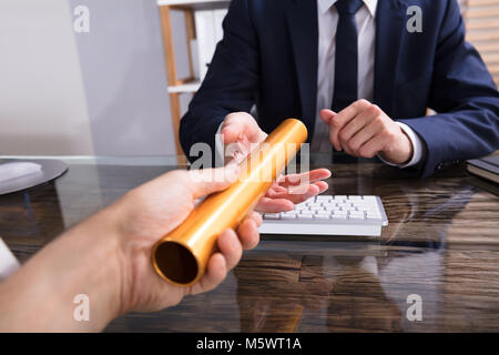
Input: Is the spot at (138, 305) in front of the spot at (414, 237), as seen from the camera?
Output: Yes.
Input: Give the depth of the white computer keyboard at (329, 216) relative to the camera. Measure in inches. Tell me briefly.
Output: 38.1 inches.
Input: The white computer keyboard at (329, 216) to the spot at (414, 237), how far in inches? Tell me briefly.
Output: Around 5.9 inches.
